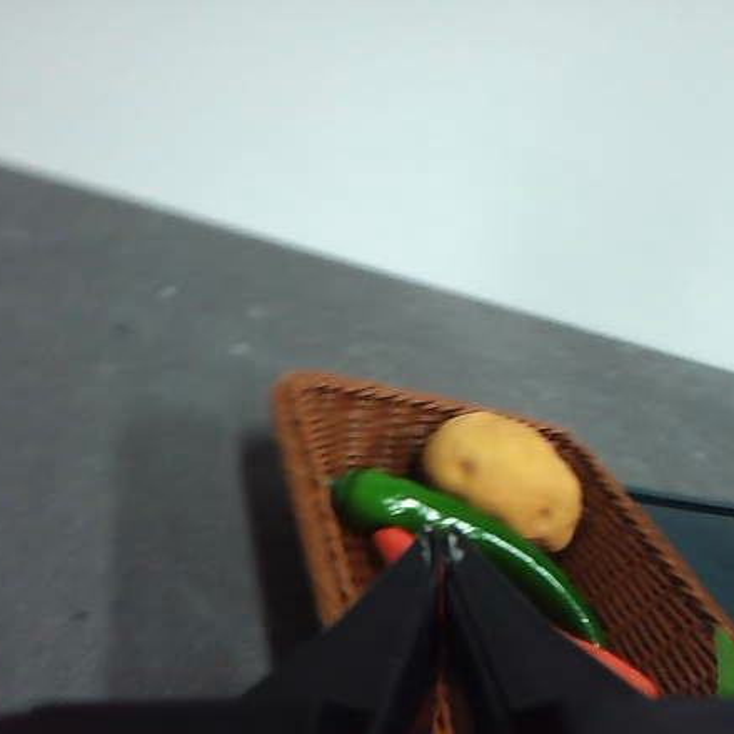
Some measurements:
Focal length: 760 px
Question: The yellow-brown potato located at (x=504, y=477), left or right of the fingertips, and how much? No need to be exact. Reply in plain English.
Answer: 31 mm to the right.

Question: How much approach distance remains between the fingertips and the yellow-brown potato located at (x=504, y=477)? No need to be exact. Reply in plain English.
Answer: Approx. 221 mm.

